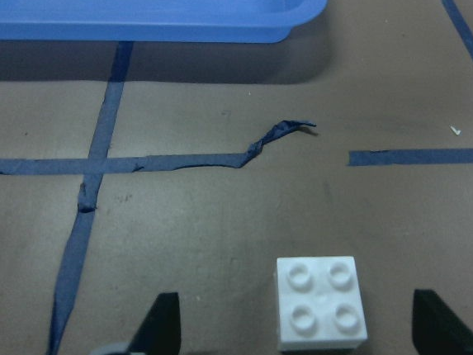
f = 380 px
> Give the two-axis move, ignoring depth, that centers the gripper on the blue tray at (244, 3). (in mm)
Left: 28 millimeters and up: 163 millimeters
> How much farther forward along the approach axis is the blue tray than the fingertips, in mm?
149 millimeters
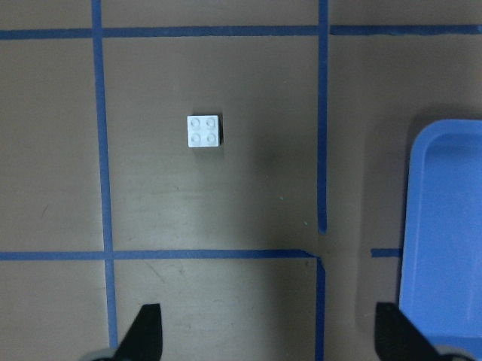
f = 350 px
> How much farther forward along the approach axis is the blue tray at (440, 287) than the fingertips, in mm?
232 millimeters
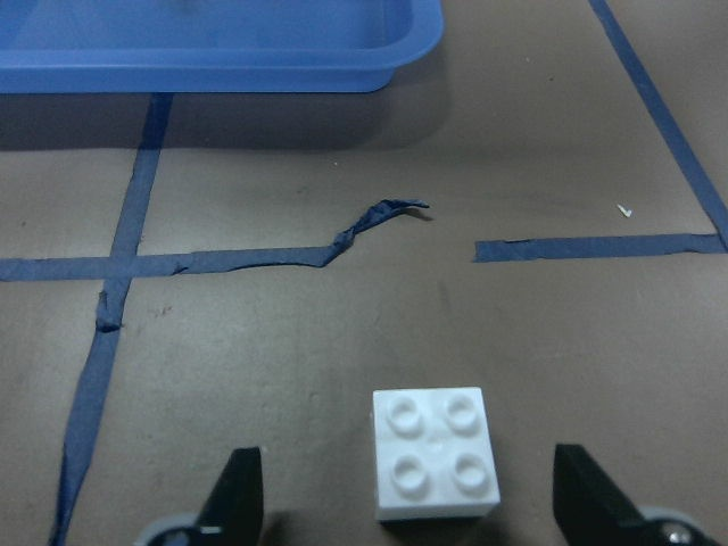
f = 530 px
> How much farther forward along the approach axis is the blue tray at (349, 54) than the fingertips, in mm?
77 millimeters
